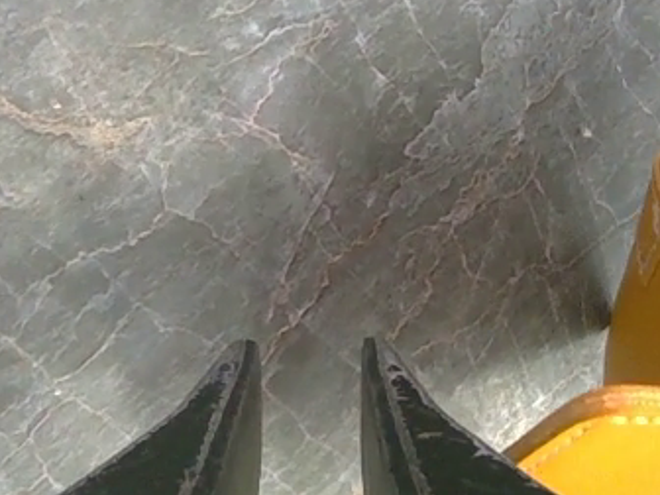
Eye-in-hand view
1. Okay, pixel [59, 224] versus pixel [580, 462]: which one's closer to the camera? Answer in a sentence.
I'd say pixel [580, 462].
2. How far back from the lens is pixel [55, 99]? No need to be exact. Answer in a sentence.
I'd estimate 6 inches.
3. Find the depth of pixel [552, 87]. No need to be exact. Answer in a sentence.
The depth is 9 inches.
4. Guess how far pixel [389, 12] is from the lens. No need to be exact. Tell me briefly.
Roughly 8 inches.
